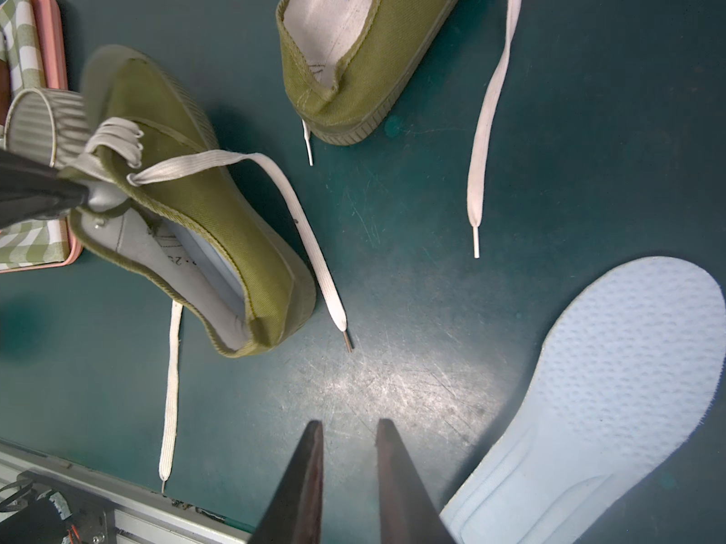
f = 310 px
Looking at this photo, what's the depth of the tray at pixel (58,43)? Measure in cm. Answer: Around 32.0 centimeters
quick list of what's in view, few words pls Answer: green shoes, white laces, blue insole, ribbed cup, checked cloth, pink-rimmed tray
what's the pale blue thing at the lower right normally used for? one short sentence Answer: It goes inside a shoe to cushion the foot.
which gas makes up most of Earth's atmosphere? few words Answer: nitrogen
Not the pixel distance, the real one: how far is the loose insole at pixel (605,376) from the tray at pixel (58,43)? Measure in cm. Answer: Around 60.1 centimeters
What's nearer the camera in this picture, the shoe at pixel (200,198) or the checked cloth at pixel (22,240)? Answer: The shoe
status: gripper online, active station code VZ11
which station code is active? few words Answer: station code VZ11
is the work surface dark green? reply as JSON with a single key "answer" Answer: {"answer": "yes"}
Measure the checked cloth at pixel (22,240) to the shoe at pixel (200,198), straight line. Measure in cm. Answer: Around 35.7 centimeters
